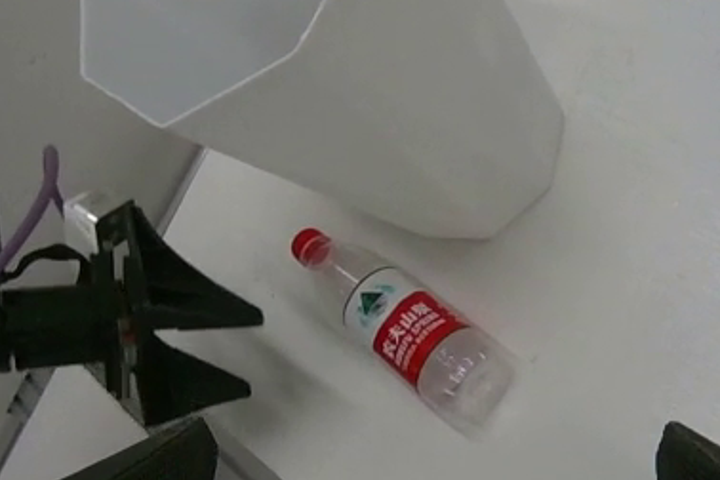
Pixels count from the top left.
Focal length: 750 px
What's the range from the camera to the bottle? Use cm. -> 54.2
How wide is the bottle, for grasping purposes? Use cm. -> 6.1
